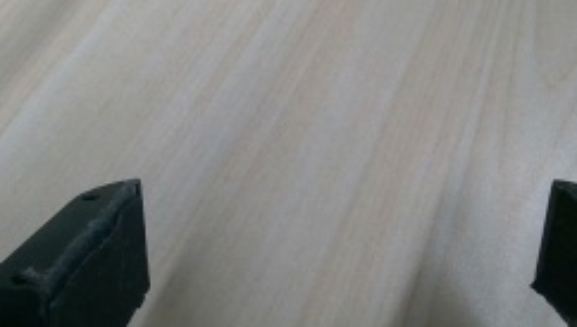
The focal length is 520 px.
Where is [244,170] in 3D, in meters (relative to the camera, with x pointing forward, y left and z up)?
(0.128, 0.011, -0.002)

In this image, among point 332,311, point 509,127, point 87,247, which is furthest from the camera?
point 509,127

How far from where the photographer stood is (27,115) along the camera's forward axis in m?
0.13

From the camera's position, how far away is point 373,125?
13.5 cm

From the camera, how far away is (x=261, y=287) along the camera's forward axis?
0.12 metres

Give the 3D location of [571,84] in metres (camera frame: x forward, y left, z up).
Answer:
(0.145, -0.080, 0.022)

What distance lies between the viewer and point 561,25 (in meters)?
0.15

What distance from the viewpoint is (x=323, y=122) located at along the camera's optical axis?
135 millimetres

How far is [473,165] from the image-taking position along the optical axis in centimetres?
13.3

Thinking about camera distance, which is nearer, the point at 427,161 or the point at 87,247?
the point at 87,247

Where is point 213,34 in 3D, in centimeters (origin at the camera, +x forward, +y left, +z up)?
(14.3, 2.1, 3.5)

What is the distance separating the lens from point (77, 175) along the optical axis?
4.89 inches

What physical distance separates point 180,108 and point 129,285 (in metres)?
0.06

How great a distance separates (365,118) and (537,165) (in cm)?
4.7

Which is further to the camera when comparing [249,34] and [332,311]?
[249,34]

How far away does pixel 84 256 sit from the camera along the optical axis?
0.07 m

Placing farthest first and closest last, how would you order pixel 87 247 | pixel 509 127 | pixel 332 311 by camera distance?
pixel 509 127 > pixel 332 311 > pixel 87 247

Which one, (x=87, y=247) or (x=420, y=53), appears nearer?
(x=87, y=247)

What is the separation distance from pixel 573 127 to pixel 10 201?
14.4 cm

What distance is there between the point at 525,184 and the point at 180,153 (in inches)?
3.46

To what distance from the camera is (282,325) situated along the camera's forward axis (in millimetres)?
113
